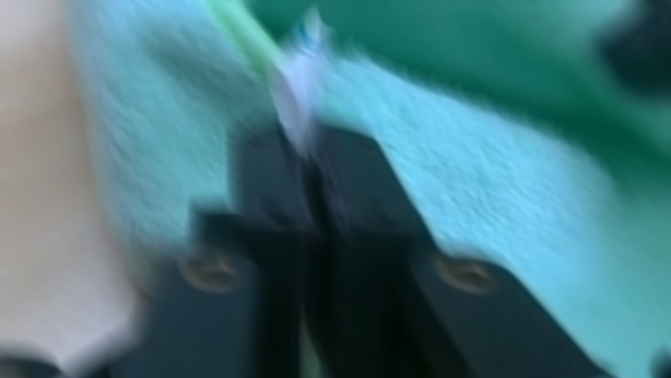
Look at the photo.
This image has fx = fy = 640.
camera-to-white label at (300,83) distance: 11.4 centimetres
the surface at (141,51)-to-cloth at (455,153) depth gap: 4.1 centimetres
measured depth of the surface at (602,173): 18.5 centimetres
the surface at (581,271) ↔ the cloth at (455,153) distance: 4.4 centimetres
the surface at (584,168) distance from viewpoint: 18.4 centimetres
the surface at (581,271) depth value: 17.2 centimetres
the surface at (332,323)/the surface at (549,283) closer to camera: The surface at (332,323)
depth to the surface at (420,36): 17.7 centimetres
